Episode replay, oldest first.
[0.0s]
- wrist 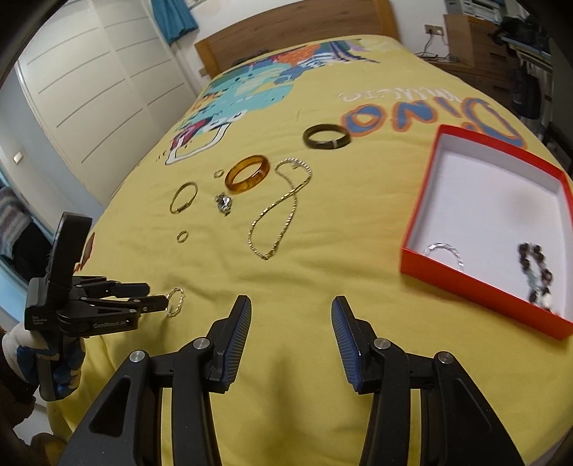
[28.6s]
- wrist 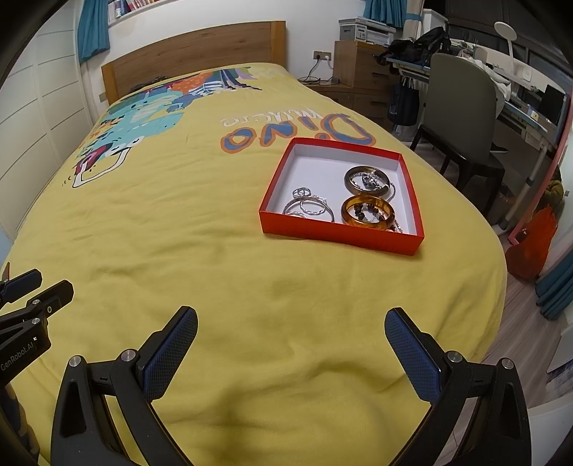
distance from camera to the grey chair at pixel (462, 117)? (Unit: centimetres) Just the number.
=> 62.5
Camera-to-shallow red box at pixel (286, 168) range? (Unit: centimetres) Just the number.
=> 36.0
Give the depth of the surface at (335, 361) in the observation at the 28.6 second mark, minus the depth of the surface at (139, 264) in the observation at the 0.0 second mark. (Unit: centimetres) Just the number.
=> -15.4
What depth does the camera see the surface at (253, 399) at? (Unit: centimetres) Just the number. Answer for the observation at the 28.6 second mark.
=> 14.0
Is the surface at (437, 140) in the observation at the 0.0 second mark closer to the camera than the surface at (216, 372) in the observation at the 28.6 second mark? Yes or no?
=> No
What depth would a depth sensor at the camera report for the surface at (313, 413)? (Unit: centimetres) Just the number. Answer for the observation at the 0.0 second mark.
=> 11.5
